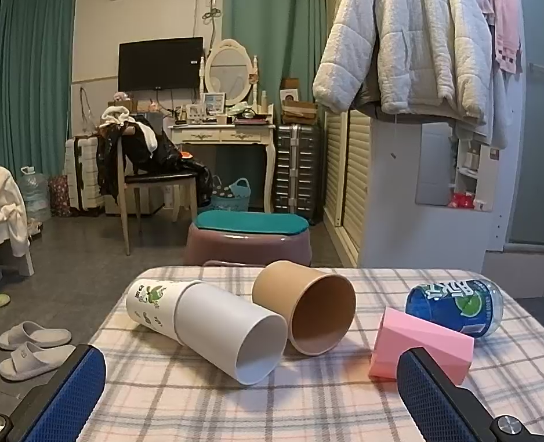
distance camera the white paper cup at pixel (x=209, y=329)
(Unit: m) 0.308 meters or so.
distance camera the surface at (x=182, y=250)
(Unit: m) 2.043 meters or so.
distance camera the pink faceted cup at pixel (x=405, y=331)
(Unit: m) 0.300 meters or so.
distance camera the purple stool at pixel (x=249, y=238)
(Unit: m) 0.883 meters or so.
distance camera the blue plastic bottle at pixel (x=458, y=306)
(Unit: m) 0.348 meters or so.
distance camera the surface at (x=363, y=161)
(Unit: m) 1.531 meters or so.
